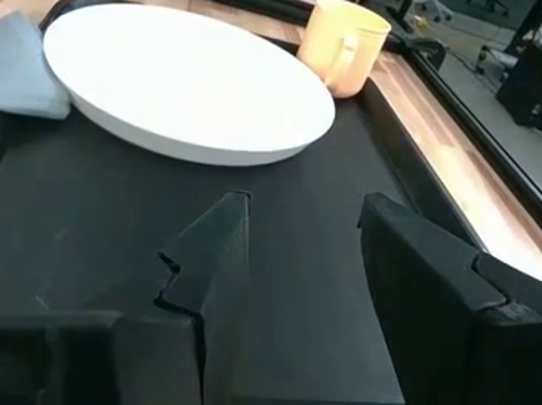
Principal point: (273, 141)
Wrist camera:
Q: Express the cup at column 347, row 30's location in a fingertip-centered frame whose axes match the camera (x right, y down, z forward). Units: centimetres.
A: (7.0, -13.3, 39.7)
